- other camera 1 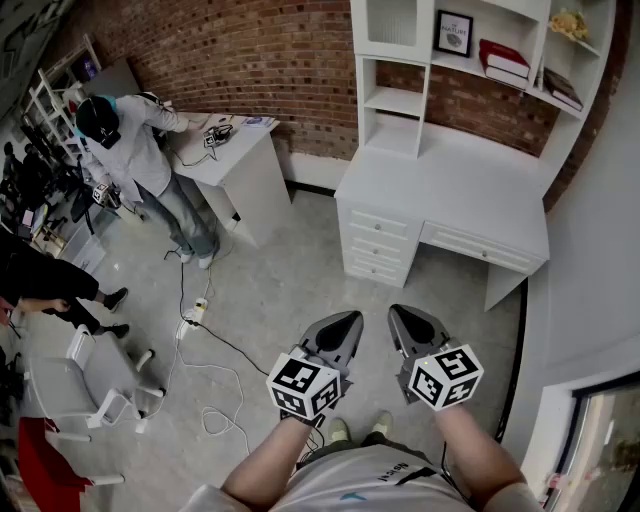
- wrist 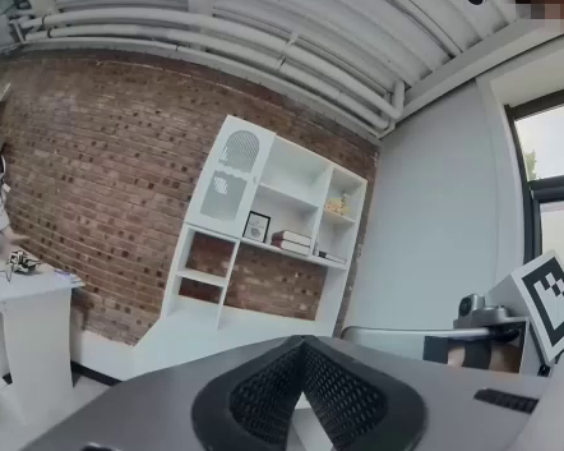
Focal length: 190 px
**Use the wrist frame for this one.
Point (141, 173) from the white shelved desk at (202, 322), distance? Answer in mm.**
1035 mm

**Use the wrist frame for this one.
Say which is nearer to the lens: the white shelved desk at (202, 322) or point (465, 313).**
point (465, 313)

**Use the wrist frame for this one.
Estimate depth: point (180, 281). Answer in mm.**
1063 mm

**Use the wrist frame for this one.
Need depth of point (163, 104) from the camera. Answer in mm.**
1223 mm

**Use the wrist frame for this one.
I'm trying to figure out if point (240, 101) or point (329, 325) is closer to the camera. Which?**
point (329, 325)

